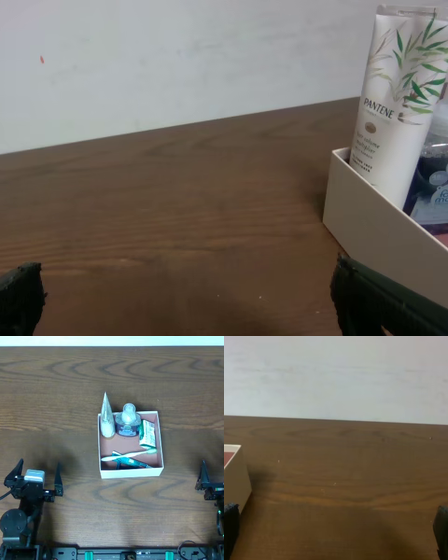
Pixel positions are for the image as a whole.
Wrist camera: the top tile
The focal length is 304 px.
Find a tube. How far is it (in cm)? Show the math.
Position in the image: (394, 93)
Edge pixels: (363, 86), (433, 109)
Size in the image = √((433 - 363)² + (109 - 86)²) = 74 px
Actual size ≈ 5.2 cm
Depth = focal length × actual size / size in the image = 304 × 5.2 / 74 = 21.4 cm
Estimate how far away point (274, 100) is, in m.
0.610
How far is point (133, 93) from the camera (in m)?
0.583
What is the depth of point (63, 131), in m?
0.616
